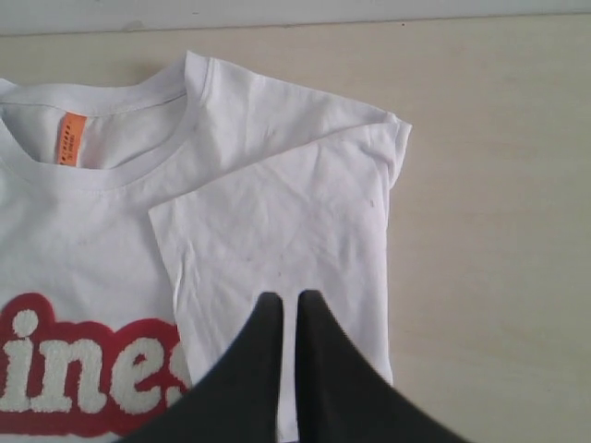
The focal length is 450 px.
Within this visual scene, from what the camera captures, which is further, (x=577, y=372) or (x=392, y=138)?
(x=392, y=138)

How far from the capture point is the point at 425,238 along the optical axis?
0.981 feet

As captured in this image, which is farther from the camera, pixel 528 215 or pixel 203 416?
pixel 528 215

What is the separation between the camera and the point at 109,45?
1.249ft

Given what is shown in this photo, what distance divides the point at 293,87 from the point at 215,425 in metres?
0.31

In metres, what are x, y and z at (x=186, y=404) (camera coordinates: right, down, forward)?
(-0.016, 0.030, 0.068)

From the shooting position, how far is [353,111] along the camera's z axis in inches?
13.13

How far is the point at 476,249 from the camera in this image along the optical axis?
0.29 m

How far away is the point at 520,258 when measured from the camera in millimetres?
288

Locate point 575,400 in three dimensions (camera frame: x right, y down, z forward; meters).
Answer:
(0.160, 0.113, 0.260)

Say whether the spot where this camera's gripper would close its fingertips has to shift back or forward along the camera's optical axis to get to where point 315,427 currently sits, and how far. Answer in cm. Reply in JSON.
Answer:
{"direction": "back", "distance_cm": 5.4}

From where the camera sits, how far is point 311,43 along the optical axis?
358 millimetres

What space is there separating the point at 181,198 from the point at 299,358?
23.8cm

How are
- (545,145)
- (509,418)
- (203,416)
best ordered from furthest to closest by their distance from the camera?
(545,145) > (509,418) > (203,416)

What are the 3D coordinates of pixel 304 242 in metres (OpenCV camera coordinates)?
(0.007, 0.027, 0.299)

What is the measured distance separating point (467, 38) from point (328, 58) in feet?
0.34

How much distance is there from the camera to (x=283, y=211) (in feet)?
1.01

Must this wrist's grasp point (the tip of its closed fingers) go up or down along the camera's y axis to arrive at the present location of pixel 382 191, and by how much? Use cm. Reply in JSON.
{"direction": "up", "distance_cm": 3.9}

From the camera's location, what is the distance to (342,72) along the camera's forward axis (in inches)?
13.64

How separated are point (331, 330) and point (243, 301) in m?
0.20

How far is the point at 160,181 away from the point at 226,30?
0.14 meters

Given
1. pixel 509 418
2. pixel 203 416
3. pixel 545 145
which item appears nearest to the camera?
pixel 203 416

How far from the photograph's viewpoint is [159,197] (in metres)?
0.33

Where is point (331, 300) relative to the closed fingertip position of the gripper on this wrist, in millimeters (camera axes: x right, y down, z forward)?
(25, 30, 166)

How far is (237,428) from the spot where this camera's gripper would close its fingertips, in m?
0.06

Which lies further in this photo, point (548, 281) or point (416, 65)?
point (416, 65)

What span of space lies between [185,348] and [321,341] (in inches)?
8.58
